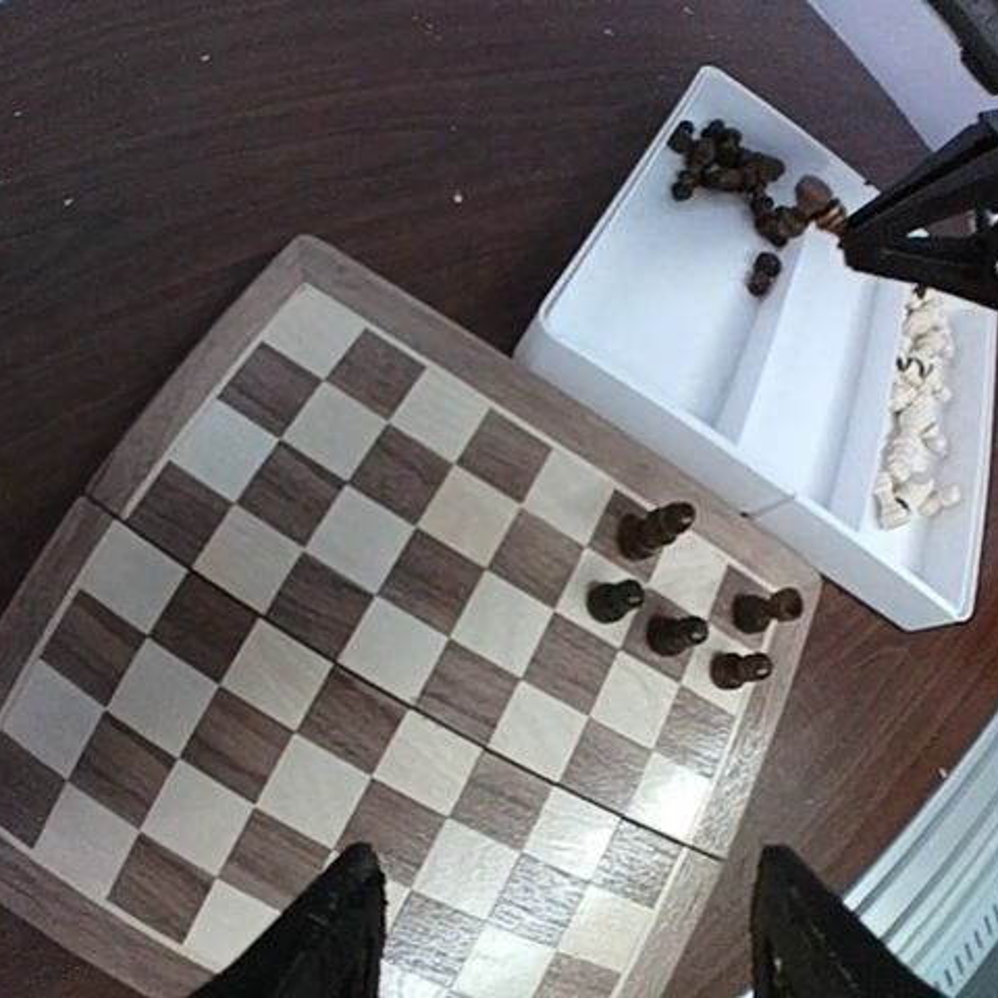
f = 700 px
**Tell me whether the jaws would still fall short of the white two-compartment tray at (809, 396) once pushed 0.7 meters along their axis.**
no

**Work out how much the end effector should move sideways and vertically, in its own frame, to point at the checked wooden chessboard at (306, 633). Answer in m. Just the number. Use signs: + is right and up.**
[-0.092, -0.044]

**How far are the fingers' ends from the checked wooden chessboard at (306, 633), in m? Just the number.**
0.165

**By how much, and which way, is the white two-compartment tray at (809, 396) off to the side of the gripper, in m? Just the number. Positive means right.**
0.136

